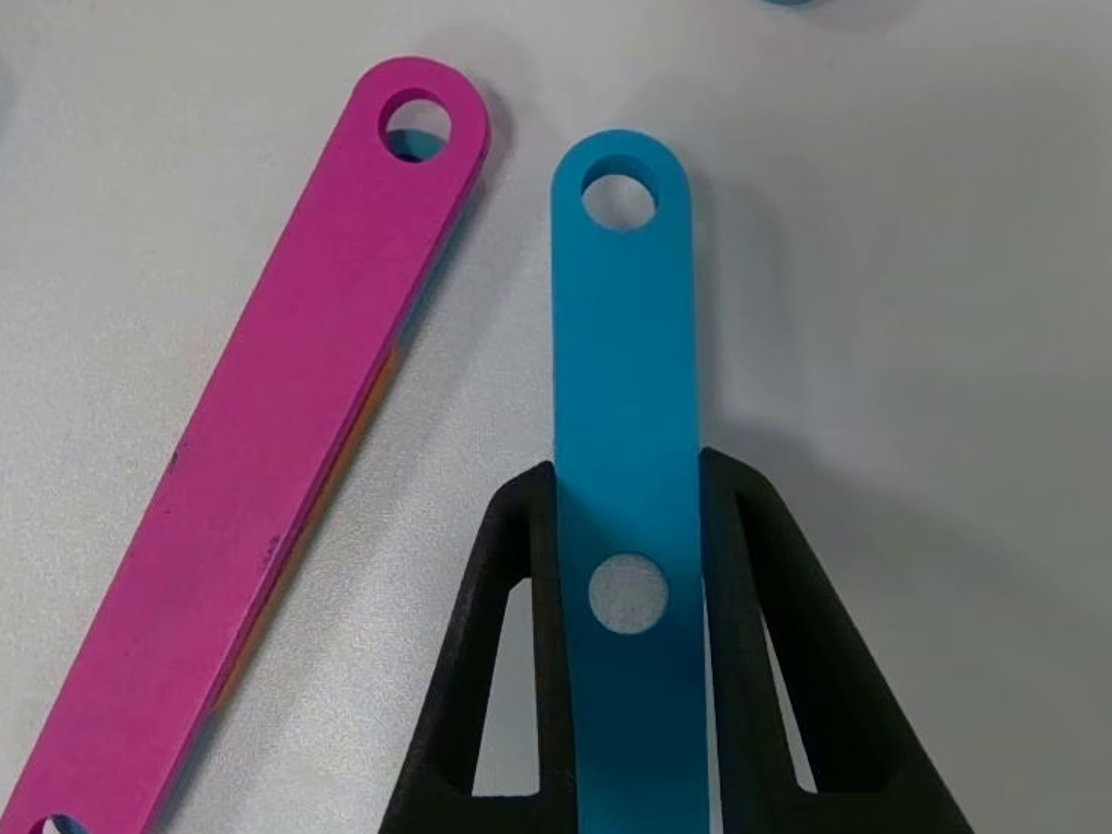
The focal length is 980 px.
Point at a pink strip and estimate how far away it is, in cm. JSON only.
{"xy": [380, 204], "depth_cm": 13.2}
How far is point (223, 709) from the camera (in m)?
0.147
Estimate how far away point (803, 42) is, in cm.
13.8
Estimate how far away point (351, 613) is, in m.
0.145
